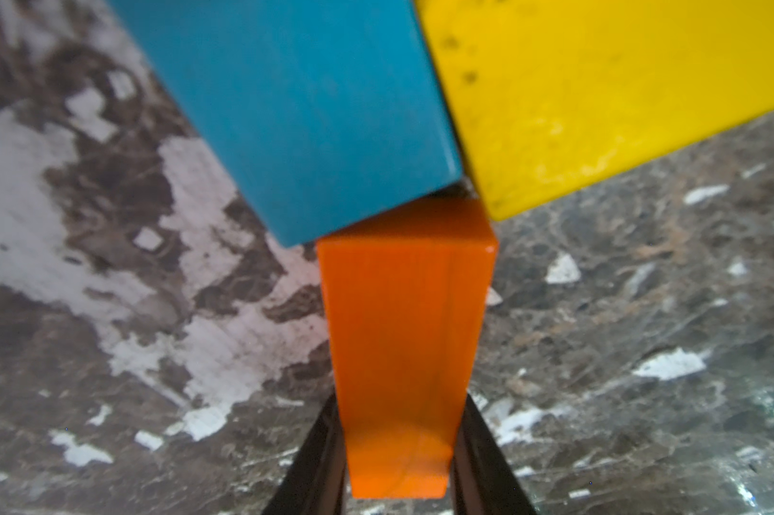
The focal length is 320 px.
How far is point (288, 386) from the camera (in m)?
0.091
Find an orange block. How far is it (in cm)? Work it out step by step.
Location: (406, 338)
Edges: (332, 361), (477, 342)
Size in the image = √((477 - 332)² + (361 - 342)²) = 146 px
Actual size ≈ 2.9 cm
Depth = focal length × actual size / size in the image = 320 × 2.9 / 146 = 6.4 cm
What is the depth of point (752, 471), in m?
0.134
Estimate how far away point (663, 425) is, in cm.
11.2
